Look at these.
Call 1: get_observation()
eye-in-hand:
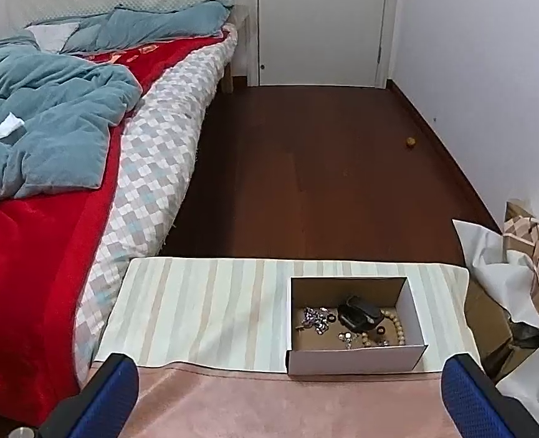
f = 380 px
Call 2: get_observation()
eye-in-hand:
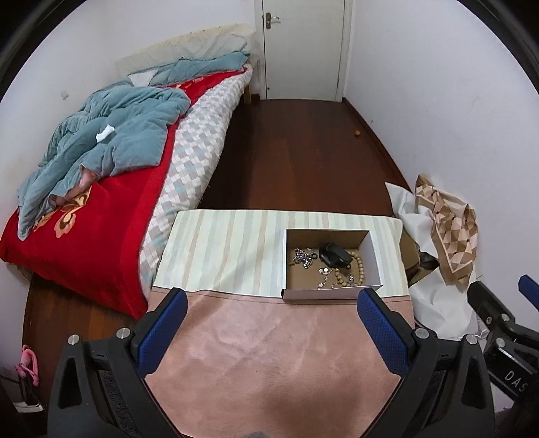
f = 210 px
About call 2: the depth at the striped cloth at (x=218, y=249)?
45.1 cm
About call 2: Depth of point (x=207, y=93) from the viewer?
97.6 cm
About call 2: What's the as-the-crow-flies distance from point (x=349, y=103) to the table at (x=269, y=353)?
234.6 cm
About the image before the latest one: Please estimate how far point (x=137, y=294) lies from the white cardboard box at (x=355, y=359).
36.1 cm
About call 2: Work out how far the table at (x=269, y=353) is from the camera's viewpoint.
32.6 cm
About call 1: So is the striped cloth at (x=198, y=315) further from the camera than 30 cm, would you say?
Yes
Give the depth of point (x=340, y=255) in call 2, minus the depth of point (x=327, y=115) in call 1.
-172.2 cm
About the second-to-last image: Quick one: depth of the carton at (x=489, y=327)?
84.5 cm
